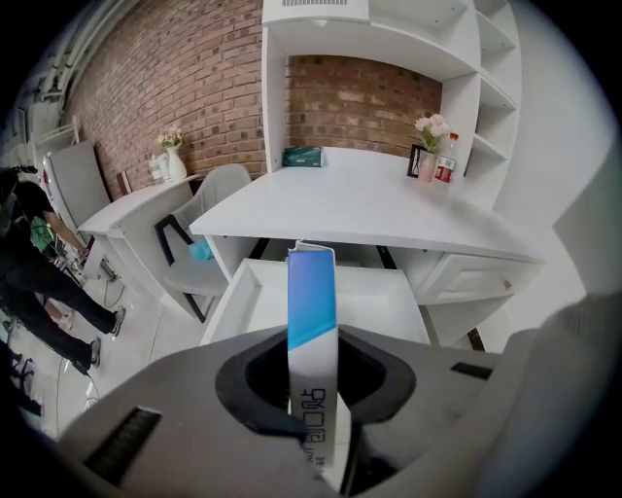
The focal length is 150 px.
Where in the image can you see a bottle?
(445, 170)

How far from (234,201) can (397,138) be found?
81.2 cm

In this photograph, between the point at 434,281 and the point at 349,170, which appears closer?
the point at 434,281

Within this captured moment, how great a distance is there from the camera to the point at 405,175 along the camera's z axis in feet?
1.981

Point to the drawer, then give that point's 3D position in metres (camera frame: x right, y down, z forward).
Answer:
(232, 296), at (-0.145, 0.083, 0.242)

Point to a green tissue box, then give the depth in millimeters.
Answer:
[304, 156], 526 millimeters

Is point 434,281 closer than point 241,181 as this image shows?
Yes

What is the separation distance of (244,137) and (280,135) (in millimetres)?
314

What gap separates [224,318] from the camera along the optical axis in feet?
0.706

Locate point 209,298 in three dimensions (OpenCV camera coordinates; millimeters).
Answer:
(-725, 333, 881)

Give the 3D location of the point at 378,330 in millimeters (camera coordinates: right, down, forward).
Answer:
(137, 165, 268)

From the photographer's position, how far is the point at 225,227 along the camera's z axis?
0.181 meters

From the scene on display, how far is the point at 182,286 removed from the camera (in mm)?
473

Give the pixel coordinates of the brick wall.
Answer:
[174, 88]

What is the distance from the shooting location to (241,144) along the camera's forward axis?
643 millimetres

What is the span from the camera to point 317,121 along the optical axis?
0.563 m

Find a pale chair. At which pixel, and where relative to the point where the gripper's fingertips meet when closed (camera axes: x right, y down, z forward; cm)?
[220,189], offset (-49.4, -37.8, 55.4)

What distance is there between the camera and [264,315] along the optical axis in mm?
291

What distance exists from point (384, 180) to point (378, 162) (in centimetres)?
25.4

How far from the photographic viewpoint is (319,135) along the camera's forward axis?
1.993 feet

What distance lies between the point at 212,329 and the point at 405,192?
51.4 cm

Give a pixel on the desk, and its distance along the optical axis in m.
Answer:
(368,199), 0.261 m

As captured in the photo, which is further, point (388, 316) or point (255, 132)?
point (255, 132)
